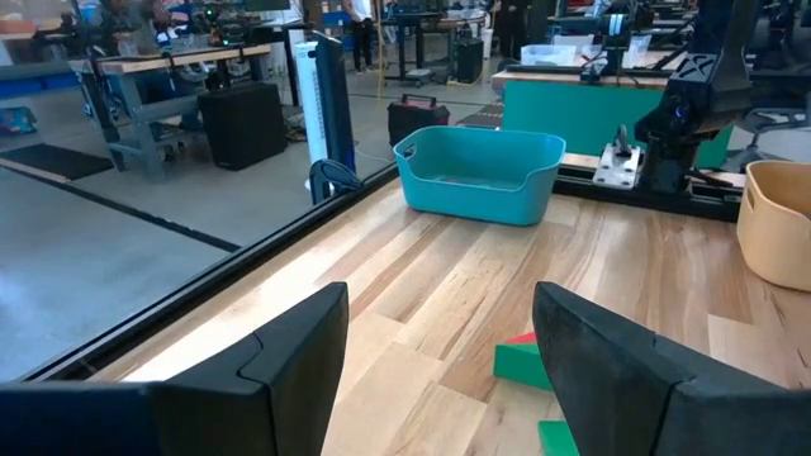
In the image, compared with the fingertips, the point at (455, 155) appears higher.
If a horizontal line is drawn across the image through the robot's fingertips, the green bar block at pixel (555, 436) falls below it.
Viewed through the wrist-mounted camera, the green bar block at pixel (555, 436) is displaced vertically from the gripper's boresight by 14.8 cm down.
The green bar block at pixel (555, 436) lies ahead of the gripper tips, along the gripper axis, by 9.6 cm.
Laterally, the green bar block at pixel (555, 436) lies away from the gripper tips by 8.0 cm to the right.
